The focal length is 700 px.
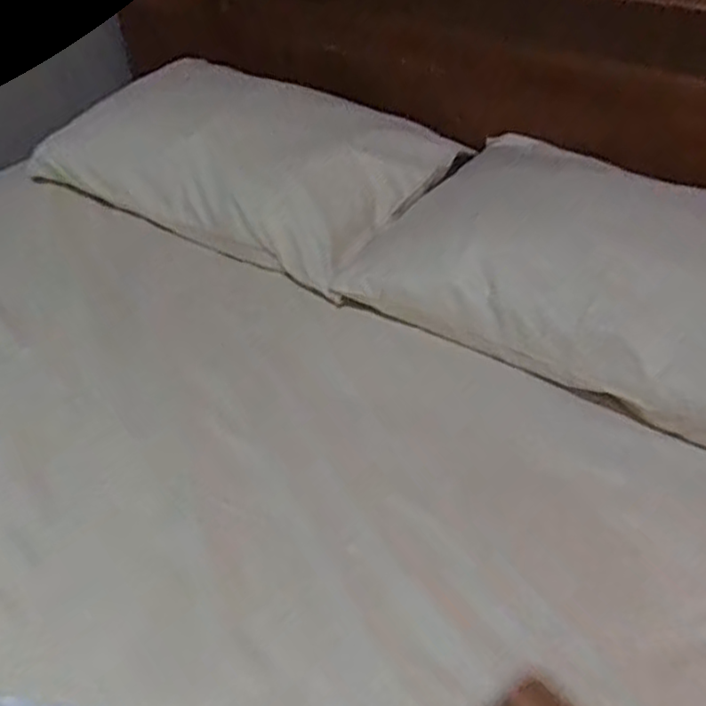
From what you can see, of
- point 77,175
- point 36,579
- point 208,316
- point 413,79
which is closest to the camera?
point 36,579

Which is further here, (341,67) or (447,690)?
(341,67)

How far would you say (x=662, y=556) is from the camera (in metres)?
0.689

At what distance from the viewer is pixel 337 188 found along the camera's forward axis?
1.028 metres

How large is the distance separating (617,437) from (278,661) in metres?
0.431

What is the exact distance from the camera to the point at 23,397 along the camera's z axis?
86.5 cm

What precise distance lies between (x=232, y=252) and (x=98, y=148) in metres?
0.353

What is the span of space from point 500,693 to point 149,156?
937 millimetres

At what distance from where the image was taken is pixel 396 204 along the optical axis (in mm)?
1055

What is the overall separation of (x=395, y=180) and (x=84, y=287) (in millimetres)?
484

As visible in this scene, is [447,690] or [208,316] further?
[208,316]

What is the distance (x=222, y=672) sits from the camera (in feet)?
1.985

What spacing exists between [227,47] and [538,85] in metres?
0.668

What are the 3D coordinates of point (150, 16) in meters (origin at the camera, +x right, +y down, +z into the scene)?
(-0.419, -0.697, 1.458)

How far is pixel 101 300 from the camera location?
988 mm

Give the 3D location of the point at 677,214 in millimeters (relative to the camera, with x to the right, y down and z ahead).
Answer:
(381, -163, 828)

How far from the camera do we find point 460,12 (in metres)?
1.190

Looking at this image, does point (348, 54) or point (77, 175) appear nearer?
point (77, 175)

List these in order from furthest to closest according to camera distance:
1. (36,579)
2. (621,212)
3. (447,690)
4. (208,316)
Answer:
(208,316)
(621,212)
(36,579)
(447,690)

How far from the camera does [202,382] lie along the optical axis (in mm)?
871

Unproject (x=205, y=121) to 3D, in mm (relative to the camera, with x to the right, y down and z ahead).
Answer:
(-231, -363, 1103)

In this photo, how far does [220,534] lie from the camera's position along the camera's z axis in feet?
2.318

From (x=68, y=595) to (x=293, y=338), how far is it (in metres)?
0.397
